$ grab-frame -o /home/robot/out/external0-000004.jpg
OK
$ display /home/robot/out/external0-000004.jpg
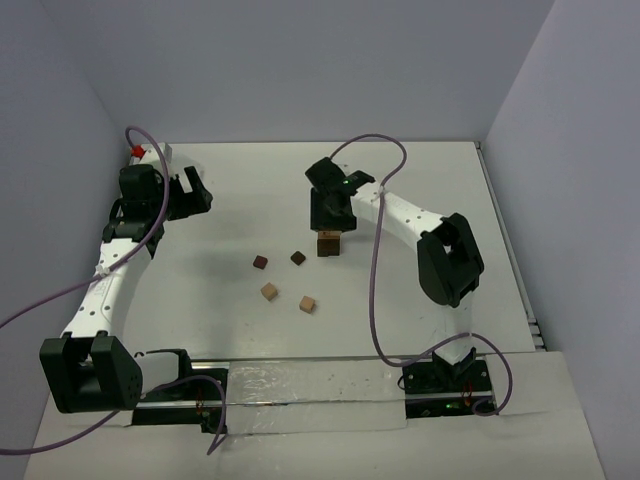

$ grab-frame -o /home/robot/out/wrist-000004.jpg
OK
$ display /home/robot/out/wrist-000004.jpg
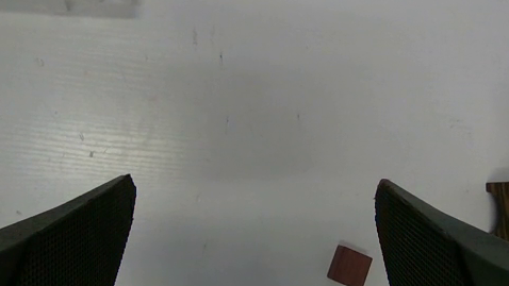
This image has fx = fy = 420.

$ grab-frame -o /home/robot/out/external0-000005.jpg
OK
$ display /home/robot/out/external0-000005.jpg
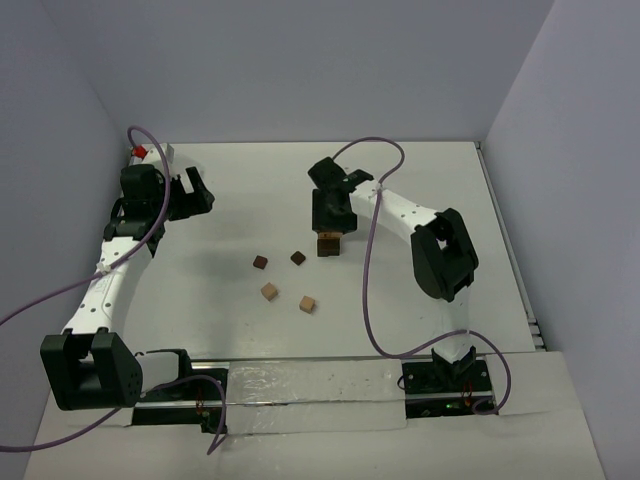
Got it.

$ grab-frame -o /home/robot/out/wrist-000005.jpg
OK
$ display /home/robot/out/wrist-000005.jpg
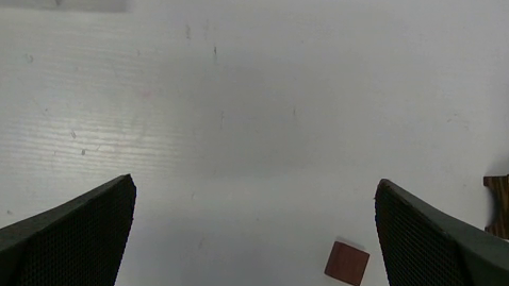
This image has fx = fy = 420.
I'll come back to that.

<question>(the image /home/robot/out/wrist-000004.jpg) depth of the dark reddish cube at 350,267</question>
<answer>35.3 cm</answer>
